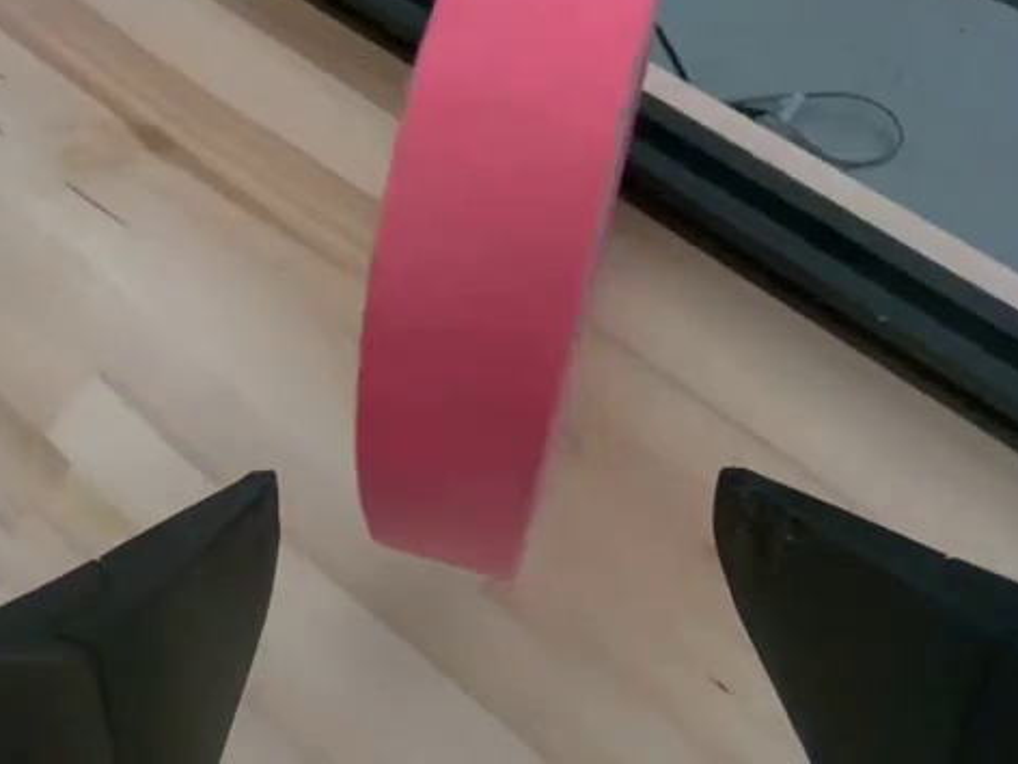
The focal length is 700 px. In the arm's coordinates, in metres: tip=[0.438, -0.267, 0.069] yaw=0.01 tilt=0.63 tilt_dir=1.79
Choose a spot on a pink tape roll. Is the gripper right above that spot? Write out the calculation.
Pink tape roll: pixel (494, 268)
Where the gripper would land: (503, 499)
Offset right in the image ≈ 0.002 m
Offset up in the image ≈ 0.022 m
Image right, in the arm's axes = (cos(yaw), sin(yaw)) = (cos(0.01), sin(0.01)) = (1.000, 0.010)
Image up, in the arm's axes = (-sin(yaw), cos(yaw)) = (-0.010, 1.000)
Move = offset right × image right + offset up × image up = 0.002 × (1.000, 0.010) + 0.022 × (-0.010, 1.000) = (0.002, 0.022) m
Target = tip + move = (0.438, -0.267) + (0.002, 0.022) = (0.440, -0.245) m
Length of the move = √(0.002² + 0.022²) = 0.022 m
Lined up (within 0.02 m)? 0.022 ≥ 0.02, so no
